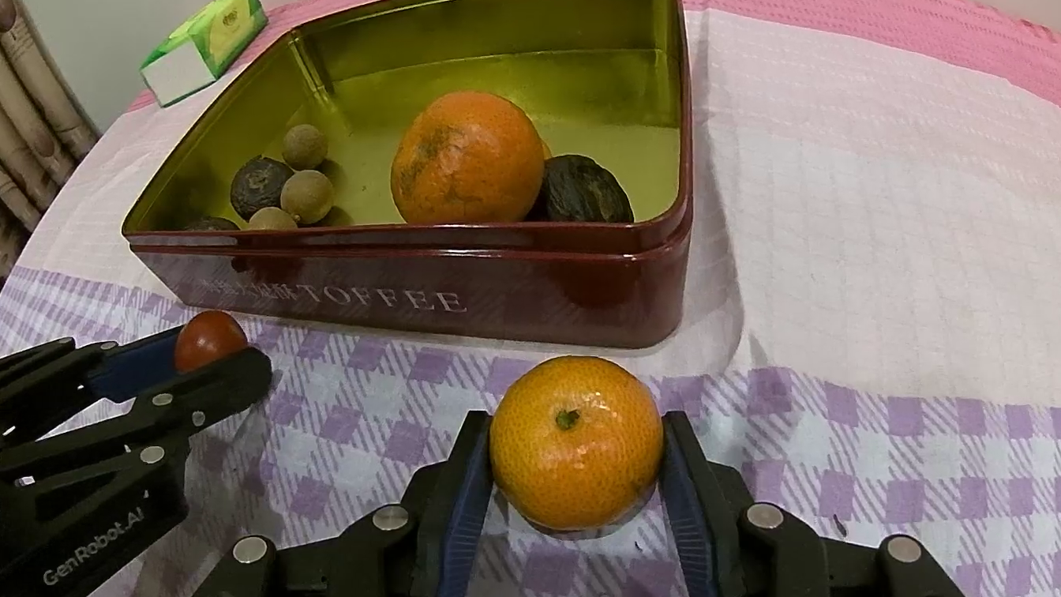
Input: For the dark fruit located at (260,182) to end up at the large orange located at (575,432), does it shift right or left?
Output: Right
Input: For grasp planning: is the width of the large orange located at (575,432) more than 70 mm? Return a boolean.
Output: False
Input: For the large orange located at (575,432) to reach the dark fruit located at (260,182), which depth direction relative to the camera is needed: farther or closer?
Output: Farther
